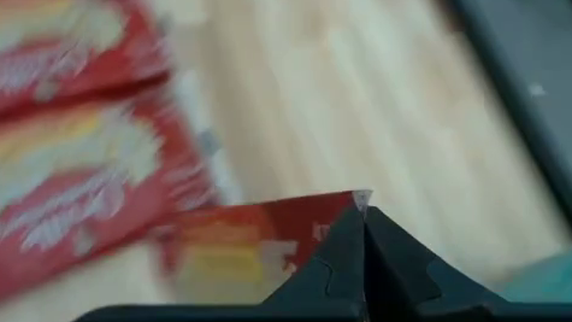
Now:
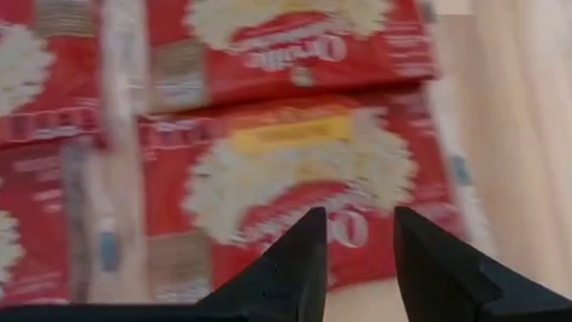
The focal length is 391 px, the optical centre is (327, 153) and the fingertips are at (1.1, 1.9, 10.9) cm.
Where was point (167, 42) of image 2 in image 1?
out of view
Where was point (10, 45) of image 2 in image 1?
out of view
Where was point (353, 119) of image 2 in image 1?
[98, 118]
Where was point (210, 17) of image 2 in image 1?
out of view
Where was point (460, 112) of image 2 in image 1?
[207, 96]
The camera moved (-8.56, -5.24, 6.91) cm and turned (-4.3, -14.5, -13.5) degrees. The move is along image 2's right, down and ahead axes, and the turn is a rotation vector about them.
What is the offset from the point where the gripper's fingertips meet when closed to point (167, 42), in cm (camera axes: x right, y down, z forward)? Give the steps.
In image 1: out of view, so can't triangulate
Estimated depth ≈ 21.3 cm
Right of the camera = (x − centre x) × depth ÷ focal length = (167 − 327) × 21.3 ÷ 391 = -8.7 cm
Down from the camera = (y − centre y) × depth ÷ focal length = (42 − 153) × 21.3 ÷ 391 = -6.0 cm
From the fingertips = (right, down, depth) − fingertips = (-8.7, -6.0, 21.3) − (1.1, 1.9, 10.9) = (-9.8, -7.9, 10.4) cm
Would the fingertips close on that exact spot? no
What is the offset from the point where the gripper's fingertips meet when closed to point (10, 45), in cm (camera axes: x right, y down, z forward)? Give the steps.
In image 1: out of view, so can't triangulate
Estimated depth ≈ 19.9 cm
Right of the camera ≈ -16.4 cm
Down from the camera ≈ -5.6 cm
From the fingertips = (right, down, depth) − fingertips = (-16.4, -5.6, 19.9) − (1.1, 1.9, 10.9) = (-17.5, -7.5, 9.0) cm
Would the fingertips close on that exact spot? no
